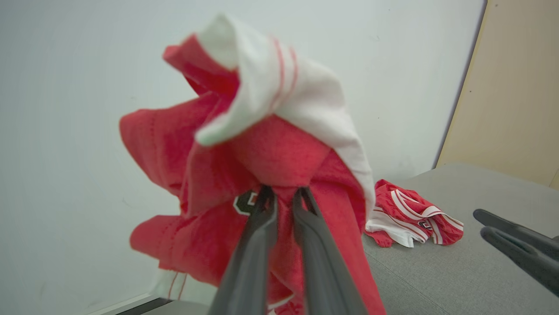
The estimated depth of point (x=514, y=105) from the camera is 110.9 centimeters.
Point (x=439, y=47) sits 103.5 centimeters from the camera.
Looking through the camera, point (x=159, y=68) is about 44.5 centimeters away.
Relative to the camera, point (x=402, y=111) sits at a depth of 103.2 centimeters.
Point (x=504, y=99) appears at a camera distance of 114.1 centimeters.
By my estimate, point (x=143, y=42) is 41.6 centimeters from the camera.
Point (x=117, y=145) has a depth from the camera of 44.8 centimeters.
